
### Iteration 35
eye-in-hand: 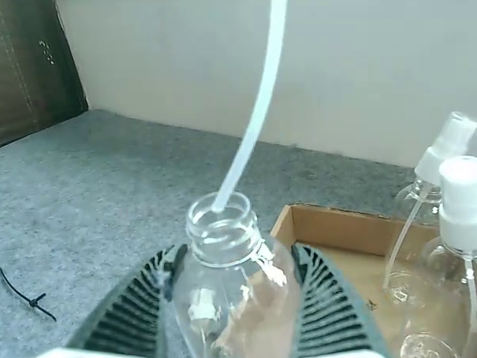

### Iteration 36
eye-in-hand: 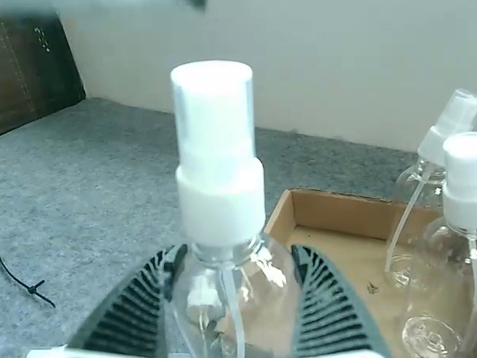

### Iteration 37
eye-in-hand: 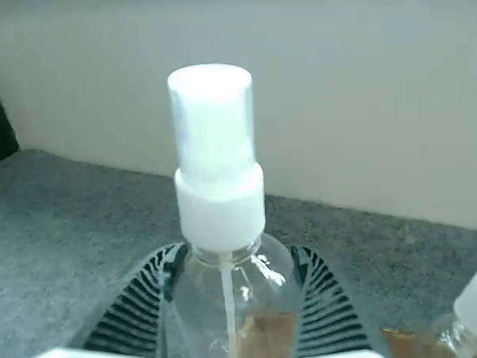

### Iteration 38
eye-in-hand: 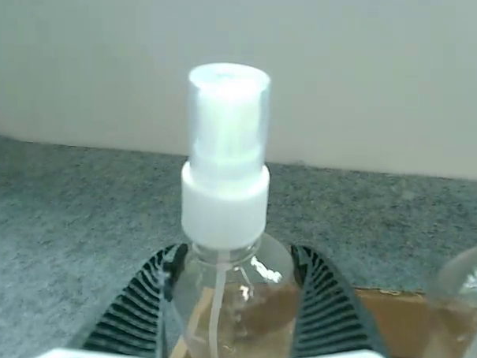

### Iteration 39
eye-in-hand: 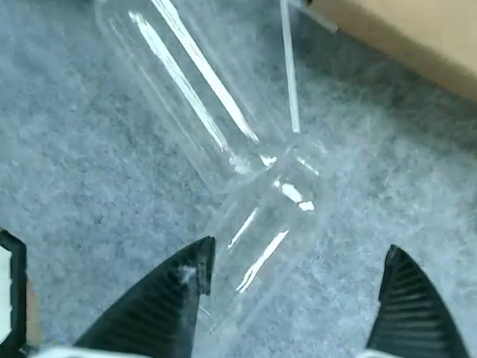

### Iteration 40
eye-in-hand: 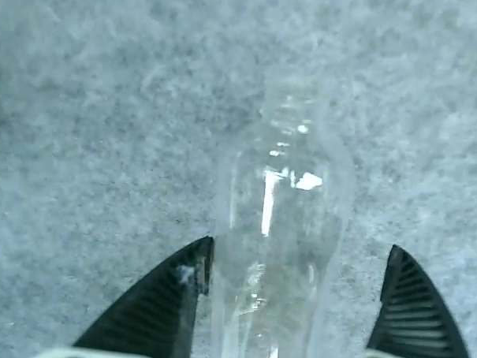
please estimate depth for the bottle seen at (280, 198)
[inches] 5.0 in
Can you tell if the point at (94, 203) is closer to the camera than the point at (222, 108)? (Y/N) N
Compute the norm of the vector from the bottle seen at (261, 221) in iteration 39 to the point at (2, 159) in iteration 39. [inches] 5.2 in
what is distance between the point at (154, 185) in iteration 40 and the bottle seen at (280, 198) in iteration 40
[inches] 1.9 in
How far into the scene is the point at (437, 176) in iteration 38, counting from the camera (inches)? 11.2 in
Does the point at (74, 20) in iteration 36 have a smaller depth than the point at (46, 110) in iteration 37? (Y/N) N
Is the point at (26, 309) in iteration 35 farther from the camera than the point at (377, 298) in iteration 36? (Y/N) Y
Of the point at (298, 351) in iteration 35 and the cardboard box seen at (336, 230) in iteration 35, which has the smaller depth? the point at (298, 351) in iteration 35
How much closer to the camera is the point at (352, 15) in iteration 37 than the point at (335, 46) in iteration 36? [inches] 5.2 in
